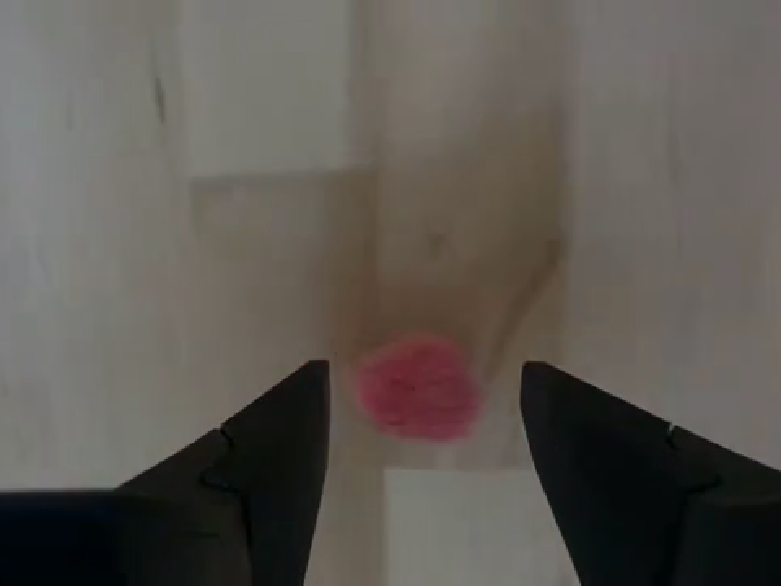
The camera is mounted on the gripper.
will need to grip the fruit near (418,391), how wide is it 2.8 cm
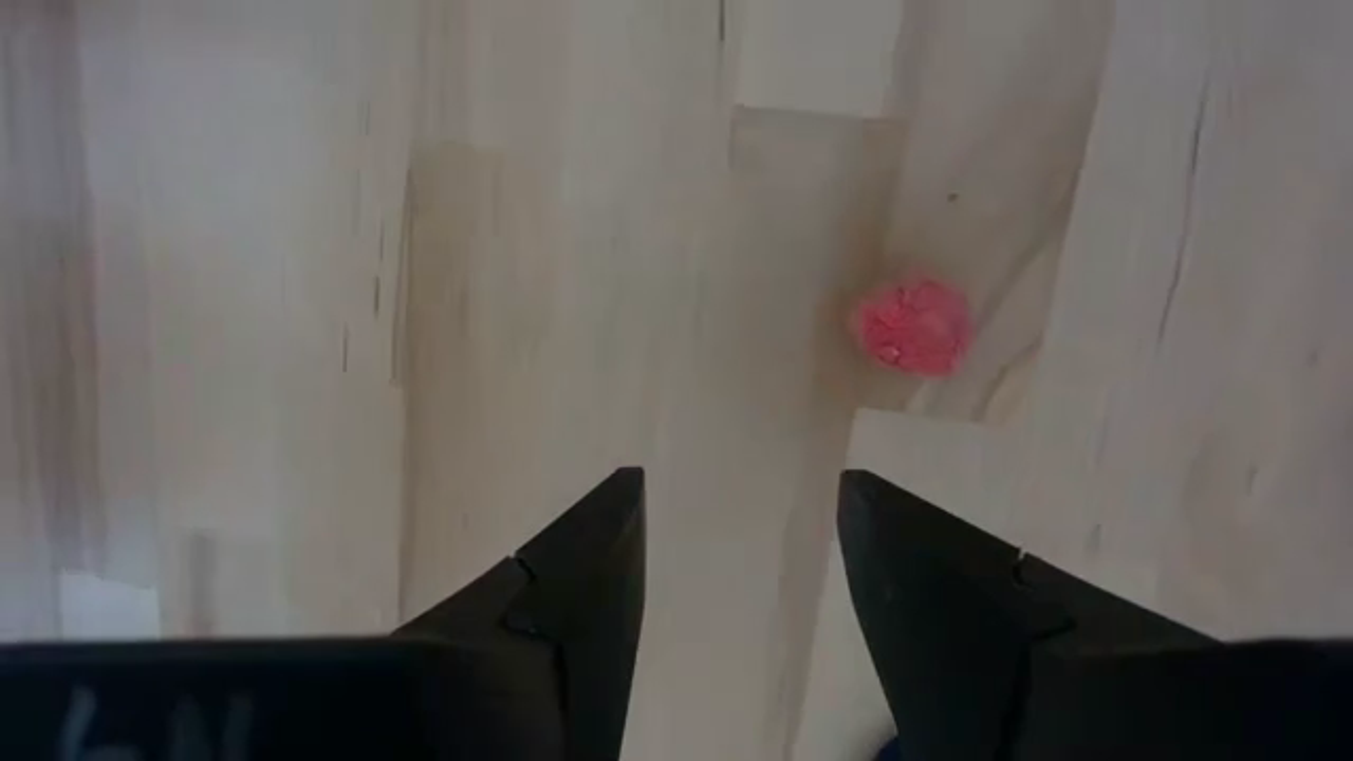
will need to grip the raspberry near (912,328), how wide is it 3.0 cm
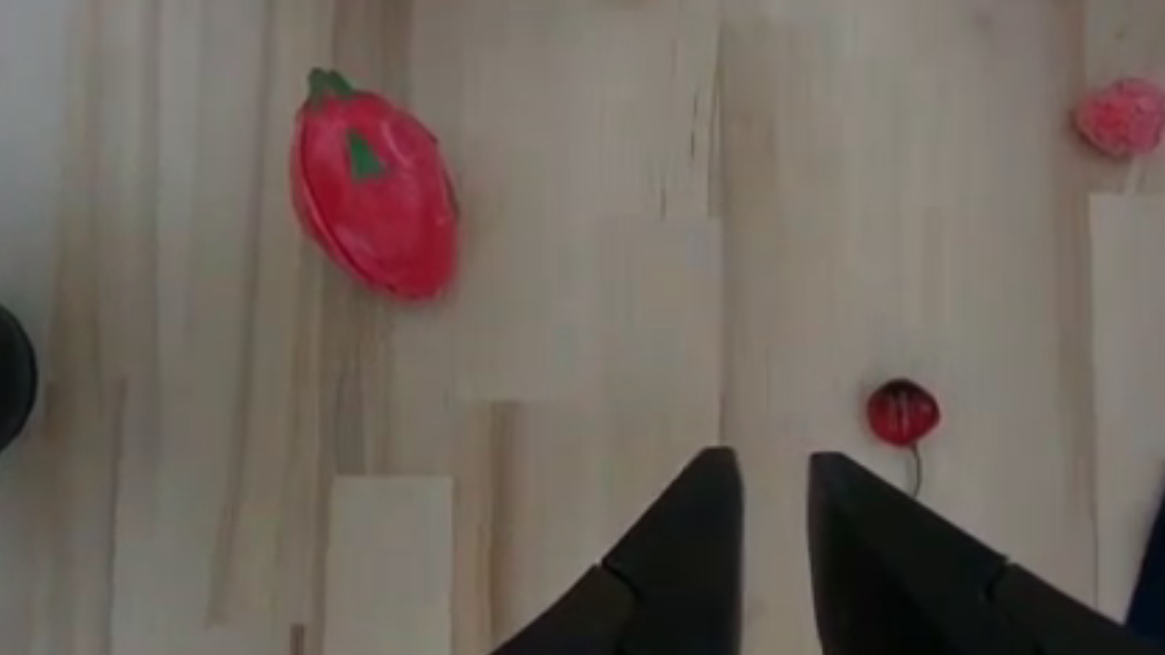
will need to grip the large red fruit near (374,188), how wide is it 4.7 cm
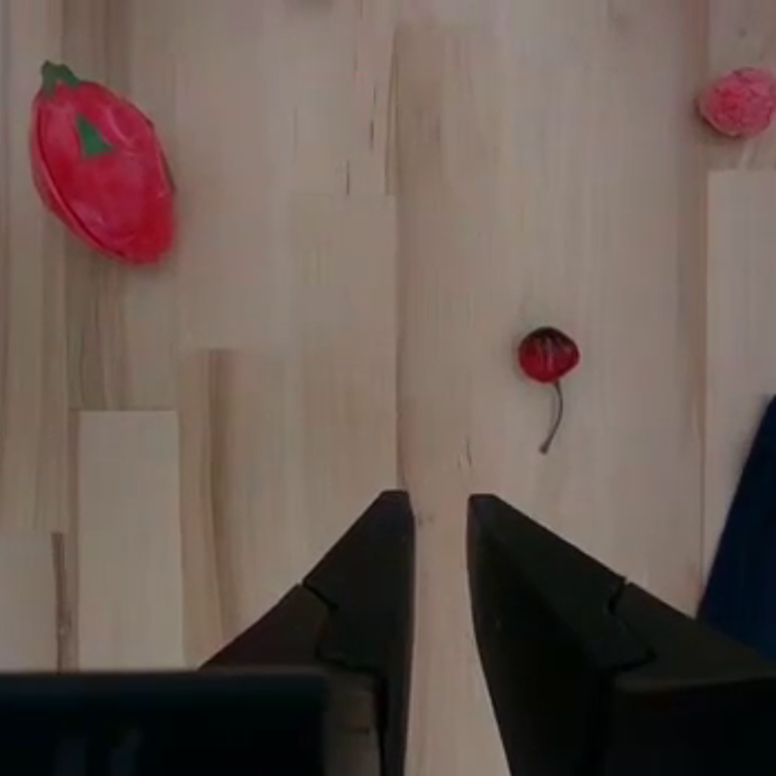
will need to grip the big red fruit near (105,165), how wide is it 4.7 cm
